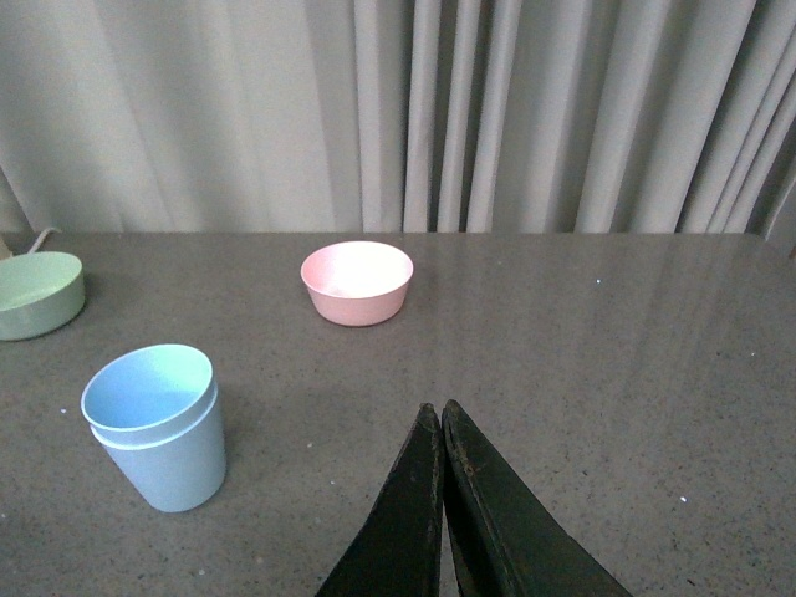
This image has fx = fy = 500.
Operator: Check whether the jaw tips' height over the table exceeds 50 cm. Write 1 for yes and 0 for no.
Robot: 0
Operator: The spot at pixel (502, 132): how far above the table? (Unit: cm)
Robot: 14
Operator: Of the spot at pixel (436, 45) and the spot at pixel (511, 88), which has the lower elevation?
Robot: spot at pixel (511, 88)
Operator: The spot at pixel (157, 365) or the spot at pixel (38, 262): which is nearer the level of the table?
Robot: spot at pixel (38, 262)
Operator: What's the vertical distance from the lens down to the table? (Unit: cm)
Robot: 31
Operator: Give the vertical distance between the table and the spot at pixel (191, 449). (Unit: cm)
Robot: 6
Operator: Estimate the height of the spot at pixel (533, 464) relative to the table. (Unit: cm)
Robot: 0
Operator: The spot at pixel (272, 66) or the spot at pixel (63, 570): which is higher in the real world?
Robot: spot at pixel (272, 66)
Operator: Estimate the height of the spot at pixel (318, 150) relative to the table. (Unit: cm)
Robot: 12
